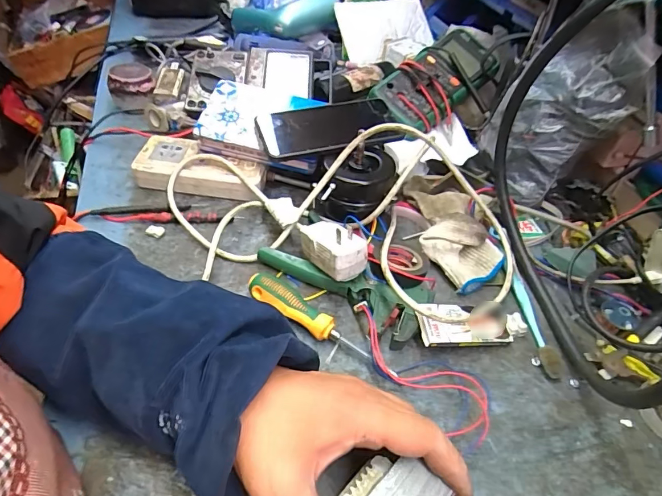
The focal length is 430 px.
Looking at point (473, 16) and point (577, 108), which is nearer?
point (577, 108)

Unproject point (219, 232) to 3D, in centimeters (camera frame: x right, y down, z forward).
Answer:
(-11.7, -1.6, 44.6)

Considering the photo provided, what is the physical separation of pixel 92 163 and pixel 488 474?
54.9 centimetres

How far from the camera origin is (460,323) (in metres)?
0.373

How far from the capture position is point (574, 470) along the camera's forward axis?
0.319m

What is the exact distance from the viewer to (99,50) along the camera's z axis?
744 millimetres

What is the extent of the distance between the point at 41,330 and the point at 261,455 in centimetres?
17.2

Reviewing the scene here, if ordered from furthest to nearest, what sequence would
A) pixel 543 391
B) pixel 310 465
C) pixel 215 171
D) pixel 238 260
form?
1. pixel 215 171
2. pixel 238 260
3. pixel 543 391
4. pixel 310 465

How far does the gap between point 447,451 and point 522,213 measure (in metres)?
0.342

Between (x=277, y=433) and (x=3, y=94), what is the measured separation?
2.047 m

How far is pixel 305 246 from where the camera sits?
1.348 ft

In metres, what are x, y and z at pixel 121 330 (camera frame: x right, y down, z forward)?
(-0.128, 0.051, 0.261)

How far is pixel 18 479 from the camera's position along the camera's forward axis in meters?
0.206

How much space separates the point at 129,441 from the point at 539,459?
30.3 centimetres

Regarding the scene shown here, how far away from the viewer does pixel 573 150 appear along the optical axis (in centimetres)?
46.5

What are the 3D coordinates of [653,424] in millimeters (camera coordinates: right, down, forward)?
(253, 139, 335)

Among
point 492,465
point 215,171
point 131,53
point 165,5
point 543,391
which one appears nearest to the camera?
point 492,465

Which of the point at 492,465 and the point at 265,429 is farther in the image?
the point at 492,465

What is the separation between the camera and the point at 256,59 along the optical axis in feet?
1.917

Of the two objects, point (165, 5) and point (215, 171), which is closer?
point (215, 171)

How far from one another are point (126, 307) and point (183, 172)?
0.238 meters

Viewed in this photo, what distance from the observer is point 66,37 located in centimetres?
113.8

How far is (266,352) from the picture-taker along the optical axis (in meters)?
0.255
